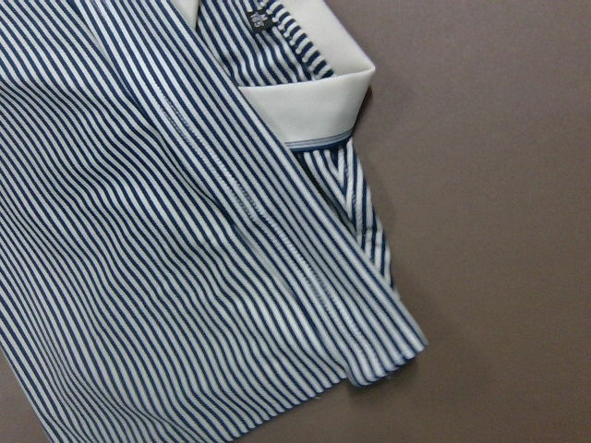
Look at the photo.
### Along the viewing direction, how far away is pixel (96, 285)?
12.4 inches, roughly.

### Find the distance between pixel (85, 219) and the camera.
12.2 inches, roughly.

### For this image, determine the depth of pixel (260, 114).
I'd estimate 10.2 inches.

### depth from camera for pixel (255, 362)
Roughly 10.9 inches from the viewpoint.

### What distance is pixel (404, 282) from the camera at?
It's about 10.0 inches away.

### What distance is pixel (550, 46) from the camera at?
About 9.0 inches from the camera.

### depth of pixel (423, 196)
Roughly 9.8 inches from the viewpoint.

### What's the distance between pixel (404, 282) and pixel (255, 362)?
Approximately 4.3 inches.

